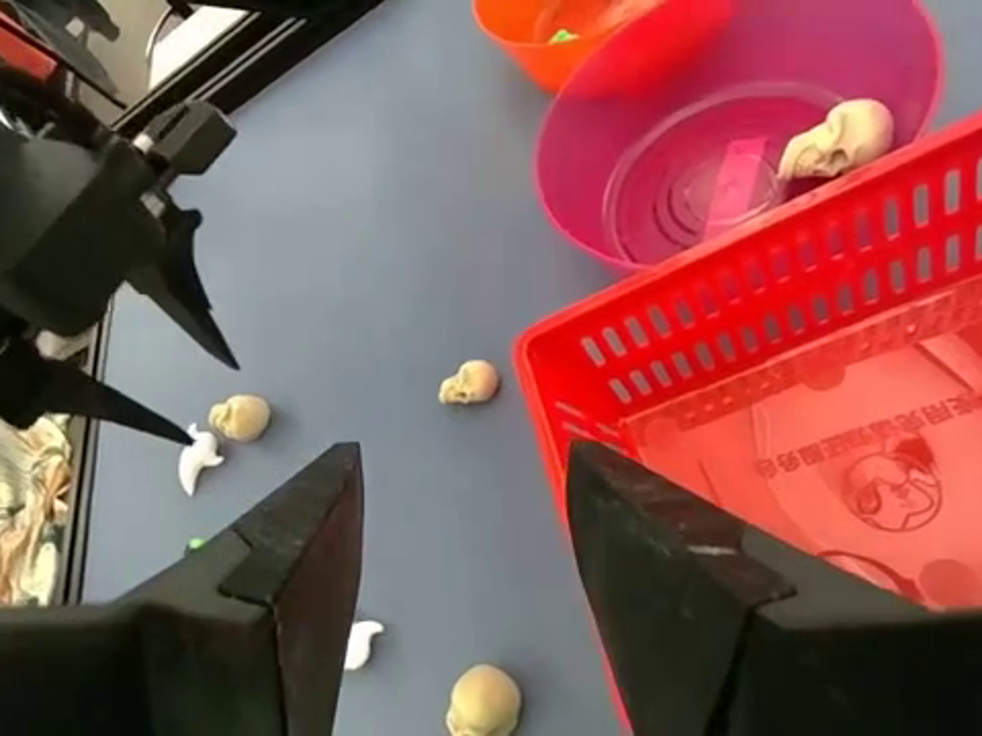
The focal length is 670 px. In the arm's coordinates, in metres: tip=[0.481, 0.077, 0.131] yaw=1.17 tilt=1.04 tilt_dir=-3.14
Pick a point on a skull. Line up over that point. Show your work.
Skull: pixel (841, 140)
Spot straight below the gripper: (673, 615)
Error right in the picture ≈ 0.087 m
Error up in the picture ≈ 0.131 m
Picture right, in the arm's axes = (cos(yaw), sin(yaw)) = (cos(1.17), sin(1.17)) = (0.390, 0.921)
Picture up, in the arm's axes = (-sin(yaw), cos(yaw)) = (-0.921, 0.390)
Move = error right × picture right + error up × picture up = 0.087 × (0.390, 0.921) + 0.131 × (-0.921, 0.390) = (-0.087, 0.131) m
Goal = tip + move = (0.481, 0.077) + (-0.087, 0.131) = (0.394, 0.208) m
Distance to move = √((-0.087)² + 0.131²) = 0.157 m
Already lined up (within 0.02 m)? 0.157 ≥ 0.02, so no
